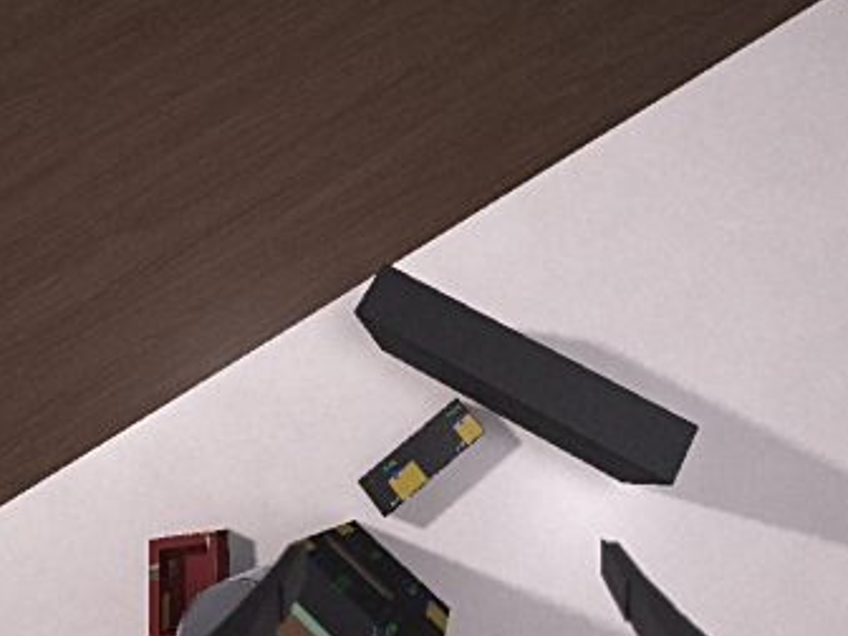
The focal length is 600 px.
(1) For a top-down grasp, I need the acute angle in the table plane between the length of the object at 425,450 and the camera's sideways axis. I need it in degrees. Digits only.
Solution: 39
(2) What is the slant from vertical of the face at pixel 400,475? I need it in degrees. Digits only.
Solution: 90
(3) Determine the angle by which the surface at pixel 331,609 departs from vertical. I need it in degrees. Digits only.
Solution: 90
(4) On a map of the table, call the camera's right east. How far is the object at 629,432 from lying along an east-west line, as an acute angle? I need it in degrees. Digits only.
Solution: 30
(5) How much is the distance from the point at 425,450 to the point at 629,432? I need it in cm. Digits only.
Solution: 18
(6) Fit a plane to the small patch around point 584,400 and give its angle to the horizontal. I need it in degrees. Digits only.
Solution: 0
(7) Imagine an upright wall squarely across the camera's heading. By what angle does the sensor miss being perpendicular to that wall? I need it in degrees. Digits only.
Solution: 15
